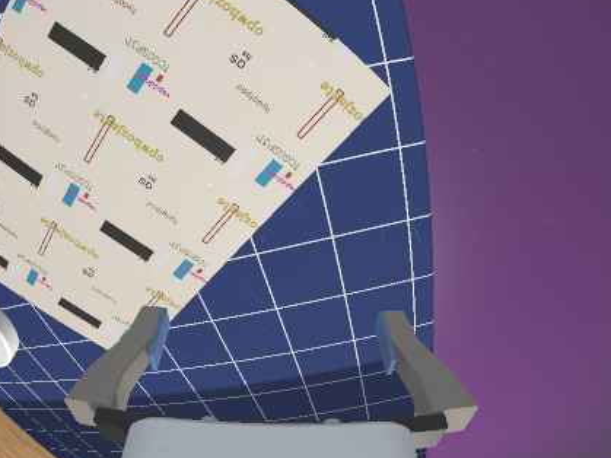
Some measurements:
- How far left or right should I steer the arm to line up with the sheet of paper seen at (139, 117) in inches?
= left 3.0
- what's the forward distance to the sheet of paper from the fingertips along the gripper's axis
Answer in inches. Number only.
= 3.8
- How far do the fingertips need to slide left or right to match up with point (142, 115) in inches?
= left 2.9
